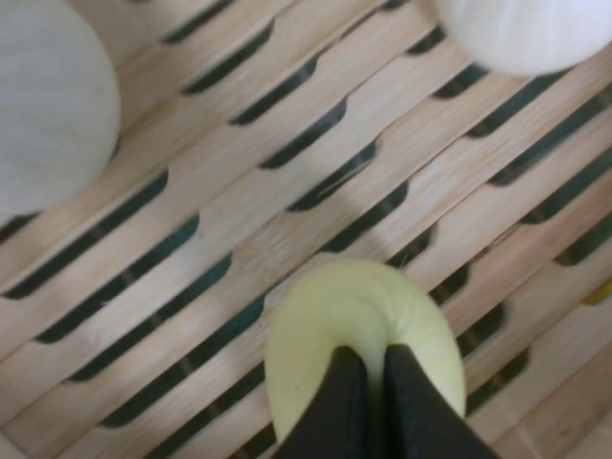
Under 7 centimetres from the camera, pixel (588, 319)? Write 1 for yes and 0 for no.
0
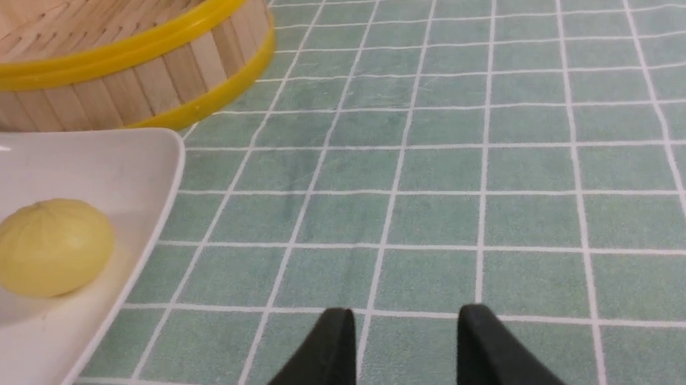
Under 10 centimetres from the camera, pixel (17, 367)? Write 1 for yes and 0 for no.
0
